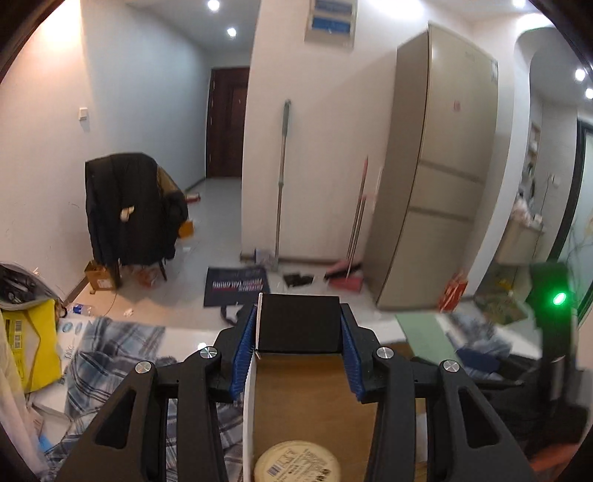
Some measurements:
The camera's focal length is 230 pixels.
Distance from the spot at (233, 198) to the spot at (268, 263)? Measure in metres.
Roughly 1.747 metres in a straight line.
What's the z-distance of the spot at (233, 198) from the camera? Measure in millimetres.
3060 millimetres, roughly.
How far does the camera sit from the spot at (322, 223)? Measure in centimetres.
Depth: 159.3 centimetres.
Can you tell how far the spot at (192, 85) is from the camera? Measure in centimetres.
It's 249.1 centimetres away.
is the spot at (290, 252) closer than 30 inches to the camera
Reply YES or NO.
NO.
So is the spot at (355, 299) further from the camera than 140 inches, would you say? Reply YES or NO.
NO.
